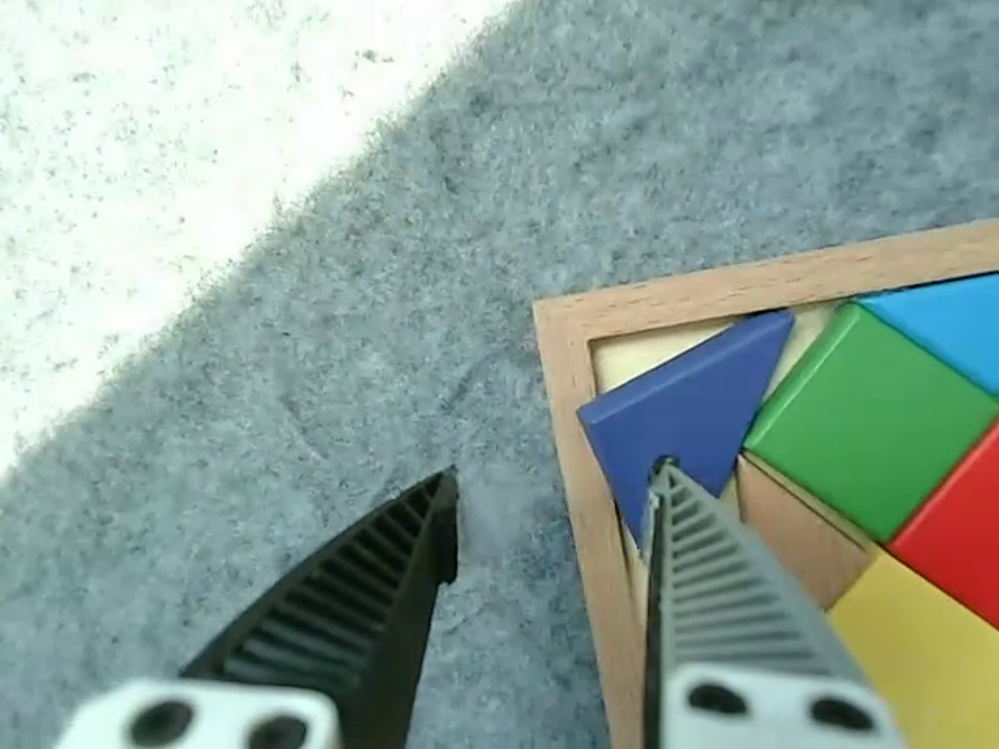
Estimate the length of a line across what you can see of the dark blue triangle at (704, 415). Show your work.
Real size ~ 2.5 cm
Opposite edges: (673, 357), (733, 467)
Size in pixels = sqrt((733 - 673)**2 + (467 - 357)**2) = 125 px
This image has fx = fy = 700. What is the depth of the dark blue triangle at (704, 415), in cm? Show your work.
Depth = focal length * real size / size in pixels = 700 * 2.5 / 125 = 14.0 cm
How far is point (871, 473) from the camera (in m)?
0.141
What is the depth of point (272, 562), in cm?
17.1
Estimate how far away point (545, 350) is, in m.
0.147
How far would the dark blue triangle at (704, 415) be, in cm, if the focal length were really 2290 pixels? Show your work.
Depth = focal length * real size / size in pixels = 2290 * 2.5 / 125 = 45.8 cm
